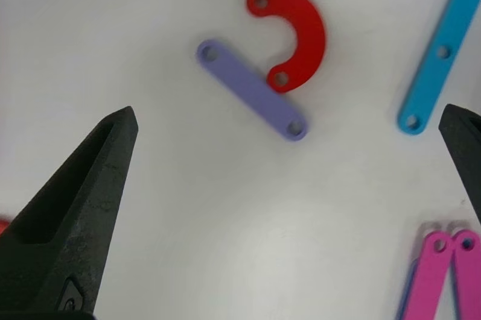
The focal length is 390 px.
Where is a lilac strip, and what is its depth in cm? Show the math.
Pixel: (252, 90)
Edge pixels: (200, 43), (305, 134)
Size in pixels = √((305 - 200)² + (134 - 43)²) = 139 px
Physical size ≈ 8.8 cm
Depth = focal length · physical size / size in pixels = 390 · 8.8 / 139 = 24.7 cm
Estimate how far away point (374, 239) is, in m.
0.265
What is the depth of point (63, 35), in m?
0.247
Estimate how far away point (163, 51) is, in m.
0.250
